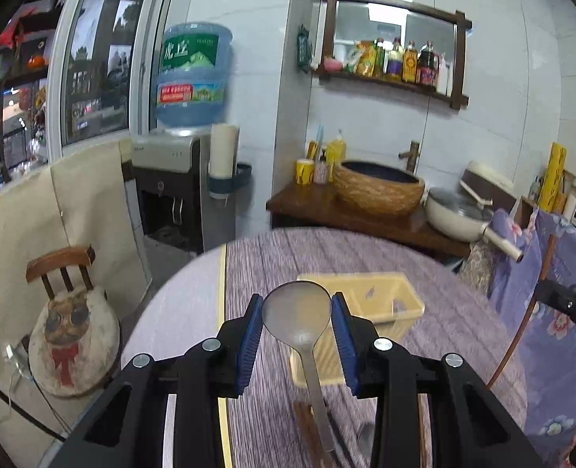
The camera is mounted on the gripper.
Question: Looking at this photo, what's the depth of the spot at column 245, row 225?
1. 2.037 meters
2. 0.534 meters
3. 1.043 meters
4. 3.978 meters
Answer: 3.

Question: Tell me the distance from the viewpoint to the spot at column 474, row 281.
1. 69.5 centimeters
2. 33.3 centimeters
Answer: 1.

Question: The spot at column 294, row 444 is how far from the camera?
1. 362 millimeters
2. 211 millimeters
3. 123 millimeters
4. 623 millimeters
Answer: 2.

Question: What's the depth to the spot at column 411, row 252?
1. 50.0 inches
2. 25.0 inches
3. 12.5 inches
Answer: 2.

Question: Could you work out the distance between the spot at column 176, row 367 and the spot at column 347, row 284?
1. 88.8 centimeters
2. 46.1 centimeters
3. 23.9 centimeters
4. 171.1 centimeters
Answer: 3.

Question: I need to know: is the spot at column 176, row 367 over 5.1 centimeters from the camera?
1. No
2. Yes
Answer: 2.

